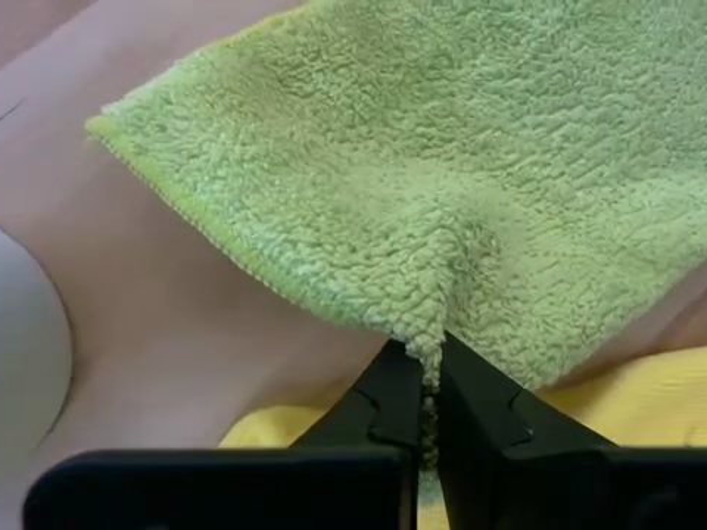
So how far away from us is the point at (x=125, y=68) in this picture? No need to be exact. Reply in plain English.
The point at (x=125, y=68) sits about 16 cm away.
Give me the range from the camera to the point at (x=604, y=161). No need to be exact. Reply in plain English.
Close to 16 cm.
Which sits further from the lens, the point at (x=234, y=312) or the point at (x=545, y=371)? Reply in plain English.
The more distant is the point at (x=234, y=312).
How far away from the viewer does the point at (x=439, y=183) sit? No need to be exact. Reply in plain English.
14 cm.
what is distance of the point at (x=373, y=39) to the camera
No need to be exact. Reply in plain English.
Somewhere near 15 cm.
